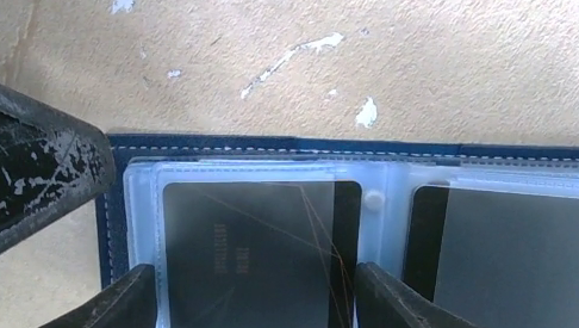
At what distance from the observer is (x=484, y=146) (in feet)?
0.47

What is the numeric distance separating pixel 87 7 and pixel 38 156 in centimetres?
6.4

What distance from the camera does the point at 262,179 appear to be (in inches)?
5.38

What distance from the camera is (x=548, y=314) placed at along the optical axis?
0.457 feet

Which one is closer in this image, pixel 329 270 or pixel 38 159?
pixel 38 159

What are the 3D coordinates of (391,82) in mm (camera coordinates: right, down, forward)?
(27, -21, 141)

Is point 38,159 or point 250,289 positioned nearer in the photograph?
point 38,159

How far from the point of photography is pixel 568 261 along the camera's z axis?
136 millimetres

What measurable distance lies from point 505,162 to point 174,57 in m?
0.09

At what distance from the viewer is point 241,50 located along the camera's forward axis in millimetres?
140

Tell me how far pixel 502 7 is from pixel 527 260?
0.213ft

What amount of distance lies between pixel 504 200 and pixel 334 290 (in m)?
0.05

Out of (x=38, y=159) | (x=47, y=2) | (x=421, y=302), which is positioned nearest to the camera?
(x=38, y=159)

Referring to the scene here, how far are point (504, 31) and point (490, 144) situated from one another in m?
0.03

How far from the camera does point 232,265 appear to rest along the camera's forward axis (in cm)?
14.1

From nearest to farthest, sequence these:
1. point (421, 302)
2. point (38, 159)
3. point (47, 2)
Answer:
point (38, 159)
point (421, 302)
point (47, 2)

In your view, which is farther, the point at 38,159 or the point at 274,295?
the point at 274,295

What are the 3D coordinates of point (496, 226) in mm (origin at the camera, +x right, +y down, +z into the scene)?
(53, 16, 136)

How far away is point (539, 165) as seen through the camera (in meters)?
0.14

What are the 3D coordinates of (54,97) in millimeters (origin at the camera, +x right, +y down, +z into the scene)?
(-66, -19, 144)

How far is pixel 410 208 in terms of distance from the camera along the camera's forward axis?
13.8 centimetres

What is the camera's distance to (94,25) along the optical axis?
13.9 centimetres
